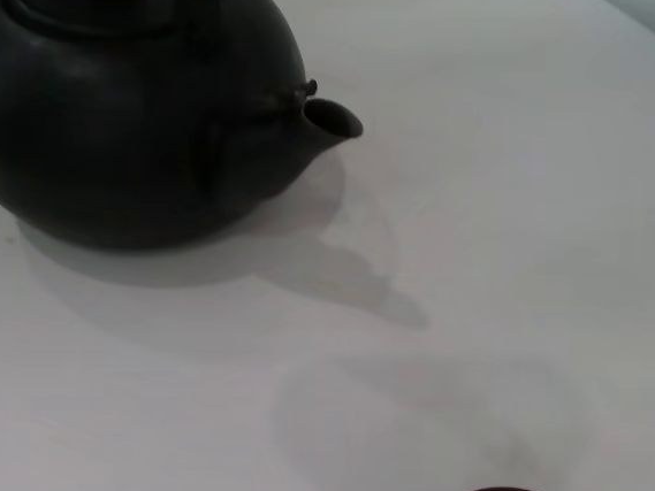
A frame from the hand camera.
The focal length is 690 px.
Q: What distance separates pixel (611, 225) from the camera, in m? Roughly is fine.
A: Looks like 0.30 m.
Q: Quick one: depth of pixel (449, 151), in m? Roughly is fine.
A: About 0.33 m.
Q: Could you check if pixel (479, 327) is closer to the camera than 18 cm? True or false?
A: False.
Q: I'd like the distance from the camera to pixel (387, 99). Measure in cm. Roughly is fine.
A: It's about 36 cm away.
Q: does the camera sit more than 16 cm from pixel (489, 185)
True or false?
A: True.
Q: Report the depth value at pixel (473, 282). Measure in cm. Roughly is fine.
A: Around 27 cm.
